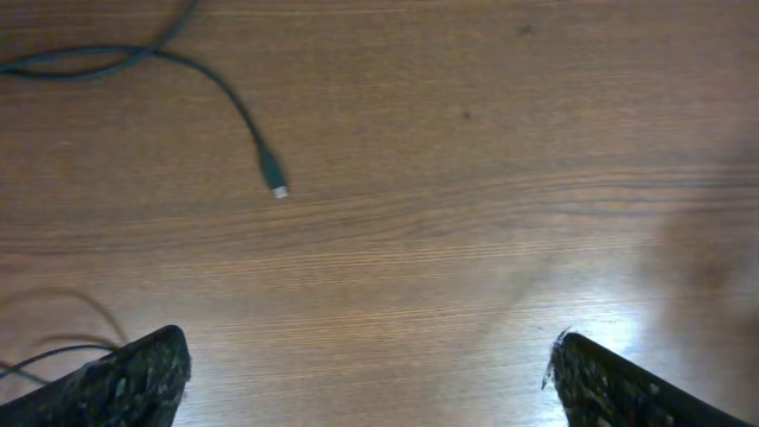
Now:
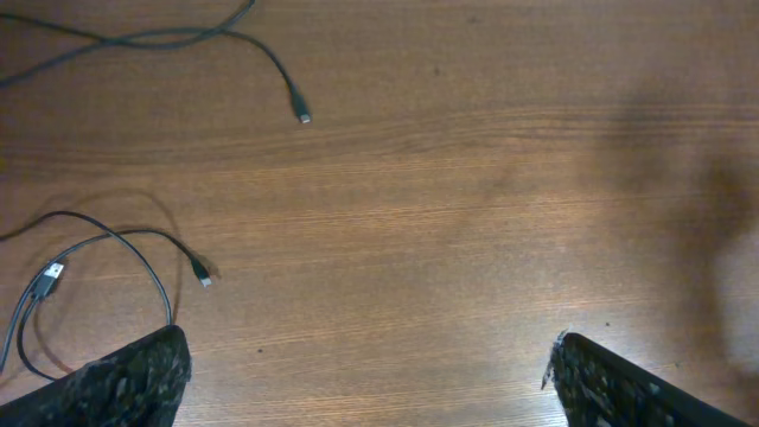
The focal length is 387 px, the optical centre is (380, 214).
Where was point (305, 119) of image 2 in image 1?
[281, 193]
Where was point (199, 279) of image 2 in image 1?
hidden
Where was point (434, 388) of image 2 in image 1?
out of view
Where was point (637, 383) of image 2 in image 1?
on the gripper
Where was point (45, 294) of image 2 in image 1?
out of view
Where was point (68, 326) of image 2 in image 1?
out of view
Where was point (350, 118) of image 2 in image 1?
[342, 187]
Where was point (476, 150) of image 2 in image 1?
[511, 232]
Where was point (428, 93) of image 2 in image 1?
[452, 148]
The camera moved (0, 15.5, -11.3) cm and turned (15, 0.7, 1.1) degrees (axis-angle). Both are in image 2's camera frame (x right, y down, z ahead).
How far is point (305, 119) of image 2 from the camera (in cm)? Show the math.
Match in image 1: (281, 193)
Lens distortion: small
With the camera's turn undone = (281, 193) rotated by (-15, -0.7, -1.1) degrees = (274, 298)
Shift in y = 298 - 119 = 179 px
Pixels from centre = 298 - 214 = 84 px
Depth = (focal length * move down - pixels from centre * move ahead) / shift = (387 * 15.5 - 84 * (-11.3)) / 179 = (5998.5 - (-949.2)) / 179 = 6947.7 / 179 = 38.8 cm
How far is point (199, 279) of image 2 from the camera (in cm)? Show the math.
Match in image 1: hidden, so can't triangulate
Depth by eye: about 35.3 cm
